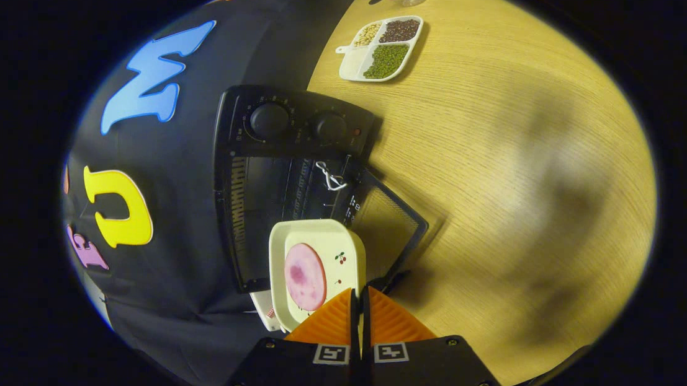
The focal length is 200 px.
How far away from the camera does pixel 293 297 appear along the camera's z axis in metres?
0.22

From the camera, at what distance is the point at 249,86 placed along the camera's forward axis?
0.14 m

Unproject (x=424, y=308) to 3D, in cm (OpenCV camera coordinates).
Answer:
(10.0, 16.2, 19.3)

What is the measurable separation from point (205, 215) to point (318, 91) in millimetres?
493

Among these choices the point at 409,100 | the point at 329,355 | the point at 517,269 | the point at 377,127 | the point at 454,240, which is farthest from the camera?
the point at 377,127

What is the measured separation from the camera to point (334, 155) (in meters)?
0.24

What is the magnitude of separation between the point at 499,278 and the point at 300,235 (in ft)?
0.73

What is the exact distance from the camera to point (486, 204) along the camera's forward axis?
0.14m

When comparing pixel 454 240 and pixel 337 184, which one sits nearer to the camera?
pixel 454 240

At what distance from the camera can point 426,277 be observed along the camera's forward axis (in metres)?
0.20

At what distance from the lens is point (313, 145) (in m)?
0.22

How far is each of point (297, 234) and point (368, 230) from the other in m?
0.09

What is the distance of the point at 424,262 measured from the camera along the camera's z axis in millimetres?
200

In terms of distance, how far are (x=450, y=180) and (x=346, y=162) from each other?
130 millimetres

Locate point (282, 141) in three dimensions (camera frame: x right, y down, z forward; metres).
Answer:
(-0.064, -0.061, 0.193)

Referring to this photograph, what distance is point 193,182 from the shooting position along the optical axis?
42.8 centimetres

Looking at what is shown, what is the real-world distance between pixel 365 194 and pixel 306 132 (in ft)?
0.34

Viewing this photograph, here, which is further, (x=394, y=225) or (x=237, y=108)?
(x=394, y=225)

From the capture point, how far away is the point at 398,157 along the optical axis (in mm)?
233

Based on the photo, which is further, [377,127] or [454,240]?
[377,127]

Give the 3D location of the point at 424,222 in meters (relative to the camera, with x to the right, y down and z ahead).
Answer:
(0.066, 0.026, 0.151)

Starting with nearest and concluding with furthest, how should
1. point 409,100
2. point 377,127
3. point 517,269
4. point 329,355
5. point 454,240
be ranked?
point 329,355
point 517,269
point 454,240
point 409,100
point 377,127

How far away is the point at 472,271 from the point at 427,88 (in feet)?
0.76
